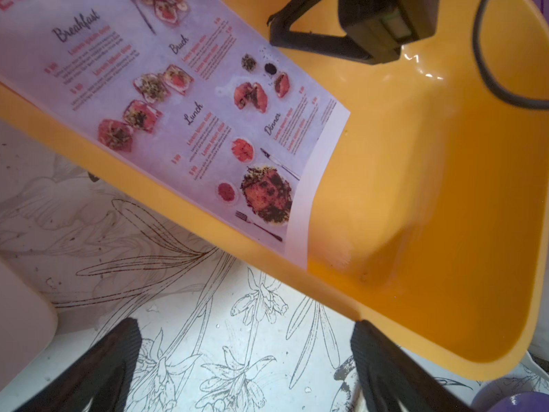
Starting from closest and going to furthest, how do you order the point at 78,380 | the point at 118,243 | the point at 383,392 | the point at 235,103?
1. the point at 78,380
2. the point at 383,392
3. the point at 118,243
4. the point at 235,103

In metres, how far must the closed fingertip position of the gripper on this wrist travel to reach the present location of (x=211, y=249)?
0.065

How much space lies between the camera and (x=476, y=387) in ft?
0.753

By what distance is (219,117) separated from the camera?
152 millimetres

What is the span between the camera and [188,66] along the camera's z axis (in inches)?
5.71

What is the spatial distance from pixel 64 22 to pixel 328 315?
0.776 ft

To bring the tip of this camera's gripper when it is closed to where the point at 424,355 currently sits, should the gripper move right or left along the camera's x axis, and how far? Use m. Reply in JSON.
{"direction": "right", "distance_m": 0.081}

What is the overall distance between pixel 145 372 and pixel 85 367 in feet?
0.262

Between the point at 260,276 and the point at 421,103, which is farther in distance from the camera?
the point at 421,103

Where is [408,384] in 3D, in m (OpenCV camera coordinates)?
(0.036, 0.046, 0.070)

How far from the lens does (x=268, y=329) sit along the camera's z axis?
0.520ft

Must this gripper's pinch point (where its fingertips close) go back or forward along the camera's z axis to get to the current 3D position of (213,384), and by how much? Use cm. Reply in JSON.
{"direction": "forward", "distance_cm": 4.6}

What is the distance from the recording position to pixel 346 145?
19.4cm

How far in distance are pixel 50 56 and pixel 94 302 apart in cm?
12.7

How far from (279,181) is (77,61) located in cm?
13.5

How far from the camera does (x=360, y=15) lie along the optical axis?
0.099 meters

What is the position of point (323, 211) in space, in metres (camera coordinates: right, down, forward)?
(0.035, 0.004, 0.179)

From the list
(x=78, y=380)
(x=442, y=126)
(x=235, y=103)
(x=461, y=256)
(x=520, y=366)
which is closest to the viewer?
(x=78, y=380)

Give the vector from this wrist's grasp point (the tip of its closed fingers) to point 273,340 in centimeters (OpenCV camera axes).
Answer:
(1.0, 3.7, 6.4)

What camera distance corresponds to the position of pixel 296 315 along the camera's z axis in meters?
0.168

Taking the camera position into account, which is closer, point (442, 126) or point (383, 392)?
point (383, 392)

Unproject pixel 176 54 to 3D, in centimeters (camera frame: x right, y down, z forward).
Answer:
(-6.4, -9.2, 14.2)

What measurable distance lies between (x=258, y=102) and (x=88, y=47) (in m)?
0.105

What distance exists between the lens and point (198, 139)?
0.144 m

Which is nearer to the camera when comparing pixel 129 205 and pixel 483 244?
pixel 129 205

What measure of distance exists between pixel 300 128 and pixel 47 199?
167mm

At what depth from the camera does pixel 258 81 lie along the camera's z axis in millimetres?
167
